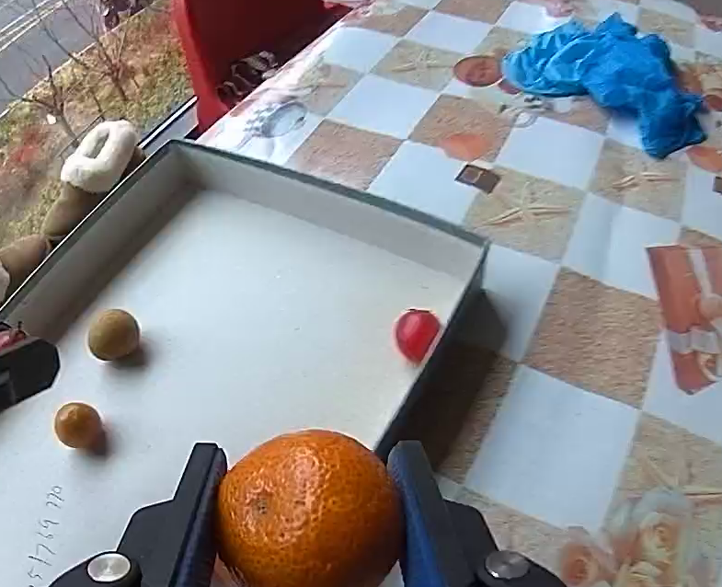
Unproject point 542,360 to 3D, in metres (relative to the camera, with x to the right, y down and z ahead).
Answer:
(0.085, 0.030, 0.255)

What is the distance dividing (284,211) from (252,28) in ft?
2.439

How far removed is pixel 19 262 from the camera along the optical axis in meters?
0.795

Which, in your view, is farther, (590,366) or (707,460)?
(590,366)

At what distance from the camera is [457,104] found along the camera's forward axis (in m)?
0.387

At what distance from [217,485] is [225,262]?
21.7 centimetres

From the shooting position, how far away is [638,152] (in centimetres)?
34.0

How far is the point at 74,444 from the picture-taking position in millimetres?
226

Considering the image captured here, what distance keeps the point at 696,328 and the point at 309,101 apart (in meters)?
0.300

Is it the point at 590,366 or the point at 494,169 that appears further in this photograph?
the point at 494,169

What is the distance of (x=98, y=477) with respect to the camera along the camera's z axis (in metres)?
0.230

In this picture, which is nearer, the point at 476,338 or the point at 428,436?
the point at 428,436

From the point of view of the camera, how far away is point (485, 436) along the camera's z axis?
23.5cm

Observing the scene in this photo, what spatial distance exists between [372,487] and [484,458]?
147mm

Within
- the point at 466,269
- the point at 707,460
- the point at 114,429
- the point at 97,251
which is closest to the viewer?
the point at 707,460

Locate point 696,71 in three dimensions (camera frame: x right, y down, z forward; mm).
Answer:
(297, -194, 404)

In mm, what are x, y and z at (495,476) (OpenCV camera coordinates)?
(57, 75, 223)

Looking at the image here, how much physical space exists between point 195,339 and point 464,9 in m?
0.407

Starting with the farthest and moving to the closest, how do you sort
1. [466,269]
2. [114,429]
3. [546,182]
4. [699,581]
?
[546,182], [466,269], [114,429], [699,581]

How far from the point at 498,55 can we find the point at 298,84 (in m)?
0.166

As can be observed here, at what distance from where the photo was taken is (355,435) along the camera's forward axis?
238 mm

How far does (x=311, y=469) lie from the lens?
93 mm

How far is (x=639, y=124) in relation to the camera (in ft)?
1.110
